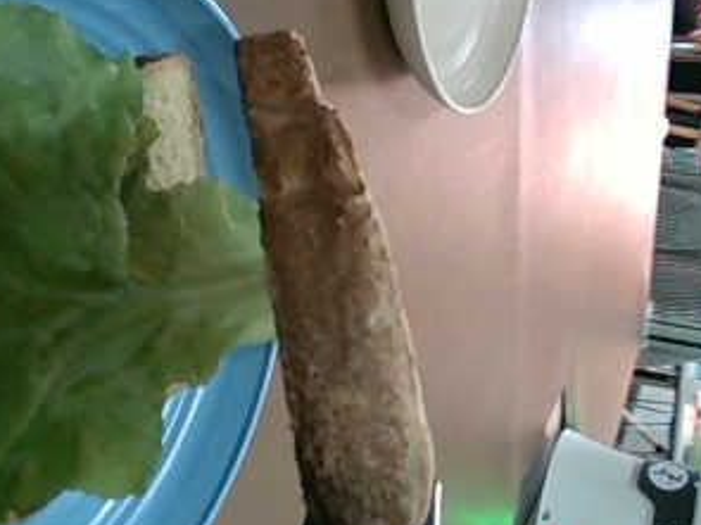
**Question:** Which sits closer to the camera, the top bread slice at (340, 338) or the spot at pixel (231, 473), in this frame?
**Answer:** the top bread slice at (340, 338)

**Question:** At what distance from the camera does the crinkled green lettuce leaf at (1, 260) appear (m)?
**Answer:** Its depth is about 0.214 metres.

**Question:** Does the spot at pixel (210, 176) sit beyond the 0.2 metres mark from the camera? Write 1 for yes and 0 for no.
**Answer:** 1

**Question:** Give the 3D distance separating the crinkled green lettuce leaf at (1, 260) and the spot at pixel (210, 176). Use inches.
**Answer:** Around 4.4 inches, point to point.

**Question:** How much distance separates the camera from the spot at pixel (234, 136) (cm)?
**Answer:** The depth is 32.0 centimetres.

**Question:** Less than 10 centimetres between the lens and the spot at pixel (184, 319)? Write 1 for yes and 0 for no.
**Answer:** 0

